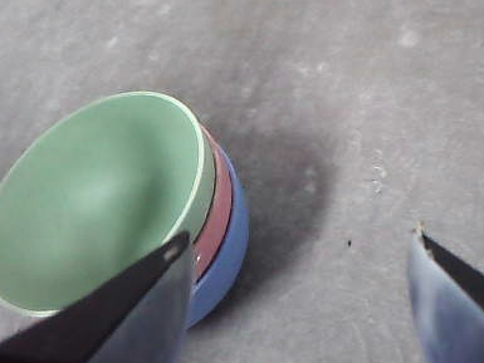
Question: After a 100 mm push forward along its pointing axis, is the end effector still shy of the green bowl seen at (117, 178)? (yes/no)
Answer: Yes

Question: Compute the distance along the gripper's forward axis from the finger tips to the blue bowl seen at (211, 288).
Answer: 17.1 cm

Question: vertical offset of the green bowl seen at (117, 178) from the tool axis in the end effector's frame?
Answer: 11.1 cm down

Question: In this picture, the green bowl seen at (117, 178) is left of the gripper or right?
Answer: Left

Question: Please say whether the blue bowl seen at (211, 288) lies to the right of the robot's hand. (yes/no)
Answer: No

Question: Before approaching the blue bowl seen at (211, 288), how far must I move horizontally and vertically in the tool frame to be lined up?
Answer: 5.4 cm left, then 13.7 cm down

